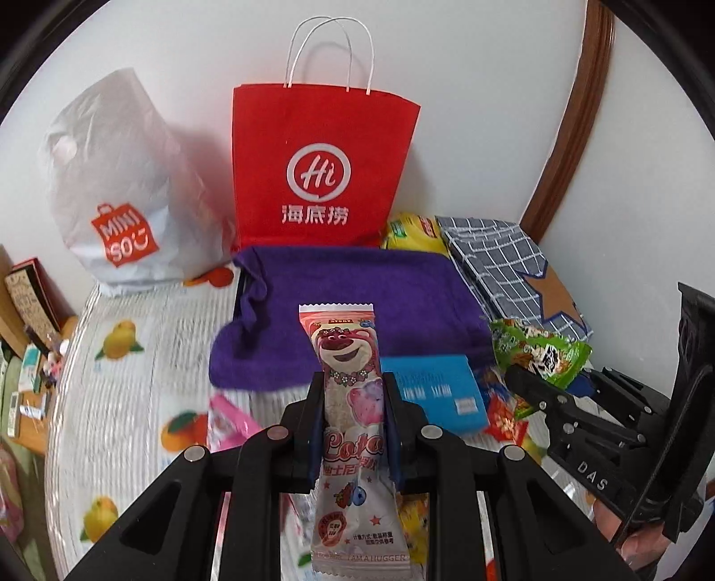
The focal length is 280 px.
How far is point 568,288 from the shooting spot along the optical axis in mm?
531

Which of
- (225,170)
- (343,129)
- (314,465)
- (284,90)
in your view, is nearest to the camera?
(314,465)

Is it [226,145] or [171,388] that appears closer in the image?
[171,388]

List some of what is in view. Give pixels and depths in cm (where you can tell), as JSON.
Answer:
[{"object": "red paper bag", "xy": [322, 165], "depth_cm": 31.6}, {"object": "long pink bear-print snack pack", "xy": [346, 357], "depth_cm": 11.0}, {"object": "red packet", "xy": [505, 418], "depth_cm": 26.5}, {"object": "purple towel", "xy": [357, 299]}, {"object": "white plastic shopping bag", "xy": [120, 188]}]

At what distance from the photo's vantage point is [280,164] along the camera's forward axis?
30.3 centimetres

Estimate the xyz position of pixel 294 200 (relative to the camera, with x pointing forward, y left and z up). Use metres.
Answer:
(0.348, 0.080, 0.149)

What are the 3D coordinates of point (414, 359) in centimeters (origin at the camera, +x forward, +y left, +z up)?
(26.2, -6.1, -4.9)

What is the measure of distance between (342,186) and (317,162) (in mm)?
51

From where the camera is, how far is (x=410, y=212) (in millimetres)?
526

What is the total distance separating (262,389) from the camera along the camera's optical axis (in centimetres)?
26.9

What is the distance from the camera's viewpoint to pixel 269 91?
0.223 metres

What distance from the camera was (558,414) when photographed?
4.37 inches

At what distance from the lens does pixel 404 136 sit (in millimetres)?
296

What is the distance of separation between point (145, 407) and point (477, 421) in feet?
1.138

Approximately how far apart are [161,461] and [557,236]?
2.855 feet

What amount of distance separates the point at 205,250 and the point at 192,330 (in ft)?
0.395

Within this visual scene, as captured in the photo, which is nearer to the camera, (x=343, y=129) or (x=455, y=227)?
(x=343, y=129)

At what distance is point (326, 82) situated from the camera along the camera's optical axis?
30.7 cm
